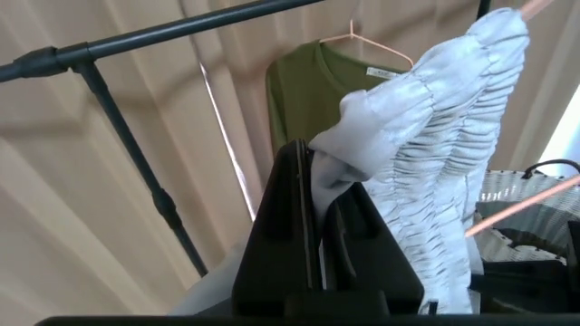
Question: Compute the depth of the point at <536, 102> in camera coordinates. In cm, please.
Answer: about 113.2 cm

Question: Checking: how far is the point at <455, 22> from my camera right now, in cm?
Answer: about 78.8 cm

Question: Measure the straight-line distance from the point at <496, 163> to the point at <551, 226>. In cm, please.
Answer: about 36.8 cm

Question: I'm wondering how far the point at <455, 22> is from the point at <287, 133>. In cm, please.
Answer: about 54.9 cm

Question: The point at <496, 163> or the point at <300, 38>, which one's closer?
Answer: the point at <300, 38>

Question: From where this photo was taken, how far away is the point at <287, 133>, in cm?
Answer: about 72.2 cm

